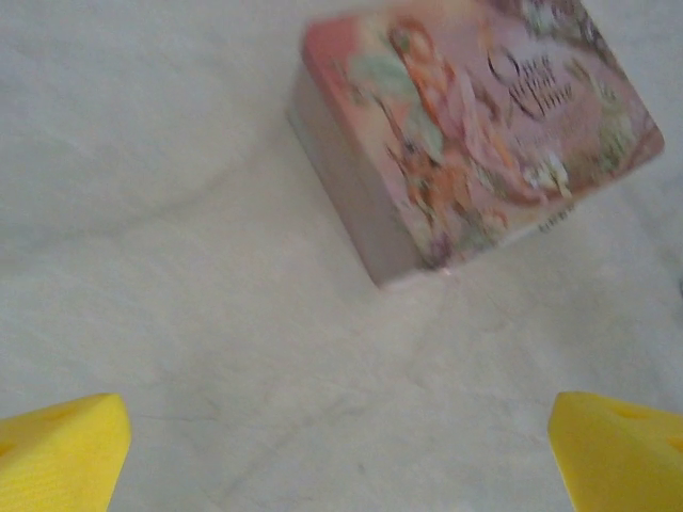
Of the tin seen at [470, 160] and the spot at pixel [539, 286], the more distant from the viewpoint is the spot at pixel [539, 286].
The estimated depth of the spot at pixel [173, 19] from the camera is 33.1 centimeters.
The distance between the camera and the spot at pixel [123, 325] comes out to 27.1 centimeters.
